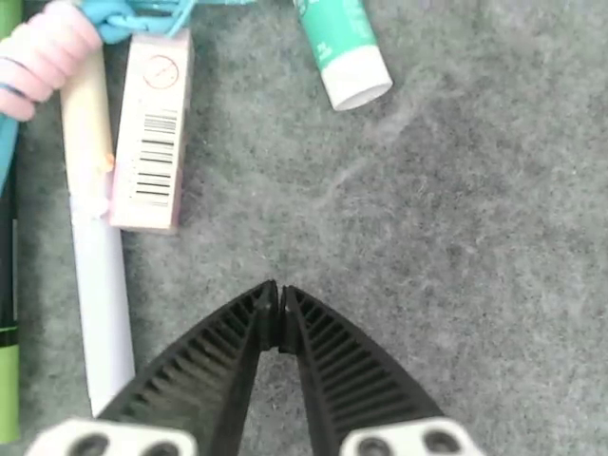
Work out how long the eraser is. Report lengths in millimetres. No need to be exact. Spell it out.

Sixty-four millimetres

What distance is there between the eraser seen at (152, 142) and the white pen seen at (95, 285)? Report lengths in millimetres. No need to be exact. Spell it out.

Forty-eight millimetres

